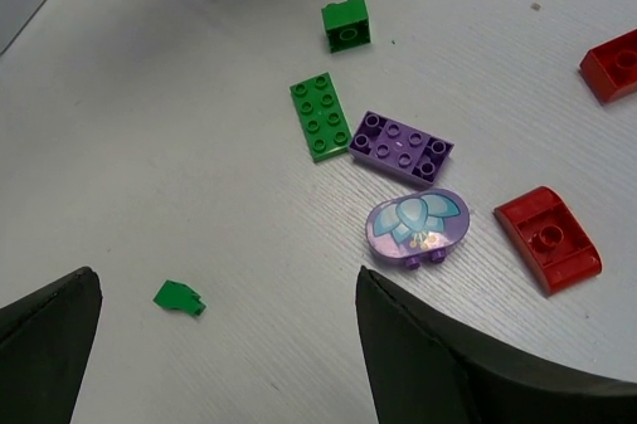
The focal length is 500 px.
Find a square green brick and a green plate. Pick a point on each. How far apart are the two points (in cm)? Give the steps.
Square green brick: pixel (346, 23), depth ≈ 35.4 cm
Green plate: pixel (320, 115), depth ≈ 36.6 cm
Difference across the image ≈ 6.6 cm
Depth difference = 36.6 - 35.4 = 1.2 cm
Total distance = sqrt(difference across the image^2 + depth difference^2) = sqrt(6.6^2 + 1.2^2) = 6.7 cm
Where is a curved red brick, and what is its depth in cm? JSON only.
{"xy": [548, 239], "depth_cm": 30.0}
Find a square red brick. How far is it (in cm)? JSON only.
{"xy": [617, 64], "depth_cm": 30.4}
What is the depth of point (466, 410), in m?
0.076
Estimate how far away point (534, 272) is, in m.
0.304
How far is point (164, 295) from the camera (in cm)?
36.2
